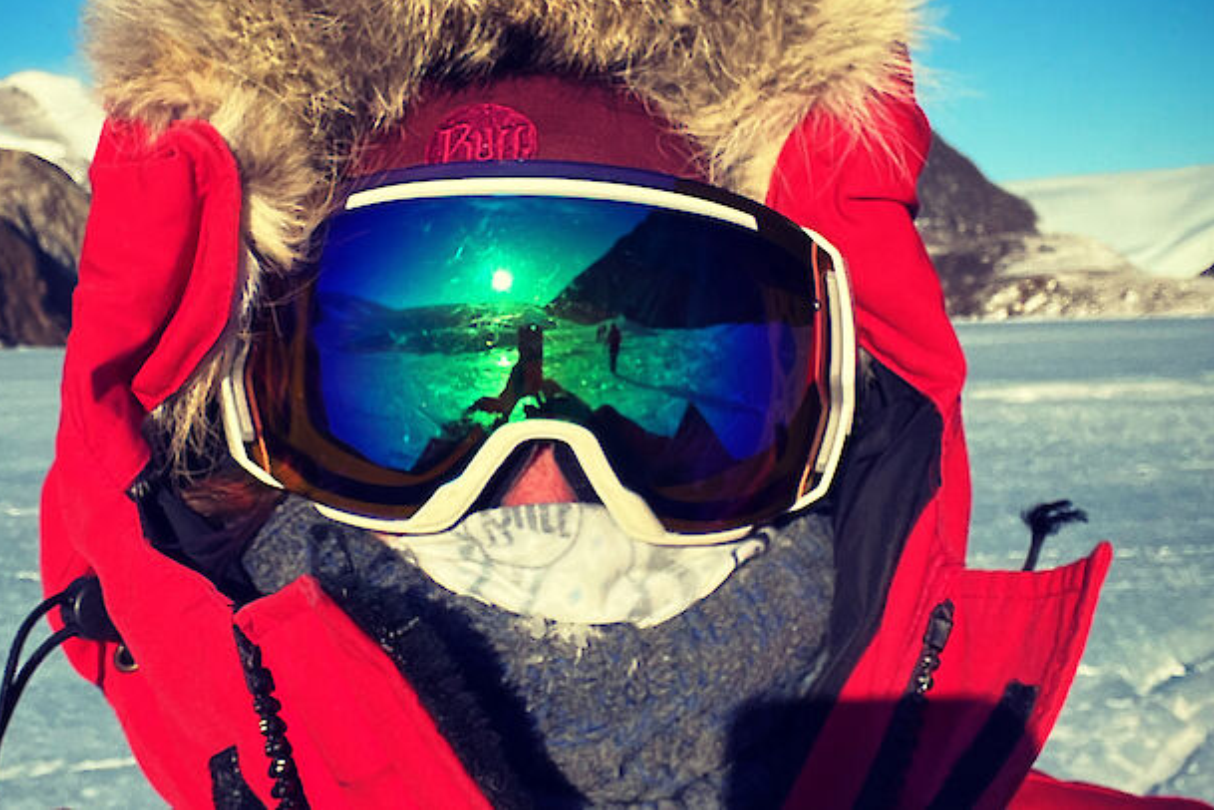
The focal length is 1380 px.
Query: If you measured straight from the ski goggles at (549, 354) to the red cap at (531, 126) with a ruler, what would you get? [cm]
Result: 6.5 cm
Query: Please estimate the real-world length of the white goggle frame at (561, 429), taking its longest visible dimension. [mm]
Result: 179 mm
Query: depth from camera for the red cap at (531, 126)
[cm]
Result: 39.3 cm
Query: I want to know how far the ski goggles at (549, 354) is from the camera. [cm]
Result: 38.8 cm
